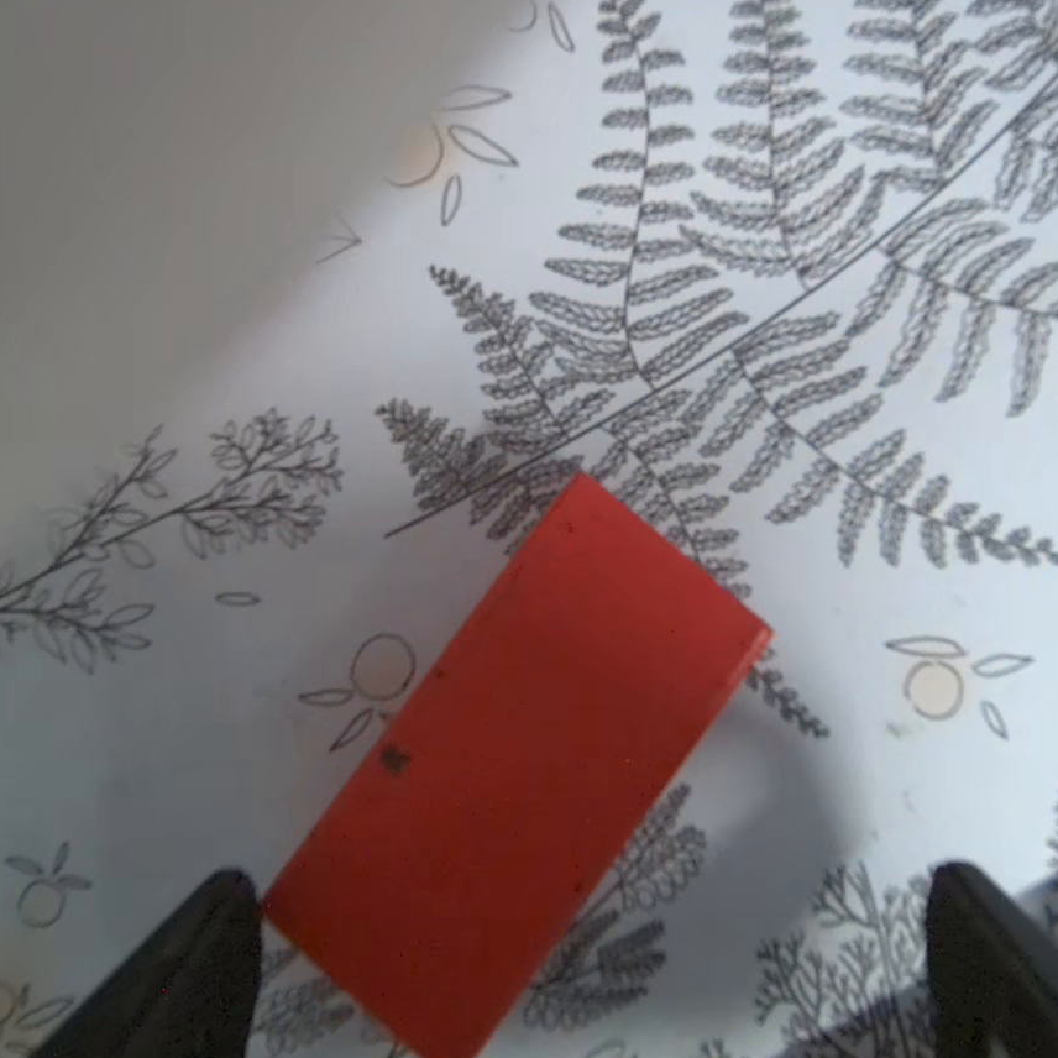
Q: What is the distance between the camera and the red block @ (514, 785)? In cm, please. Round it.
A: 10
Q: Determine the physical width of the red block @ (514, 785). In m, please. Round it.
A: 0.03
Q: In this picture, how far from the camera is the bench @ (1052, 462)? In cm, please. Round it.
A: 11
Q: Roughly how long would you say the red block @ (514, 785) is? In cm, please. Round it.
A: 6
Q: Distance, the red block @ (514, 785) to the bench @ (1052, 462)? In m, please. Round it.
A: 0.08
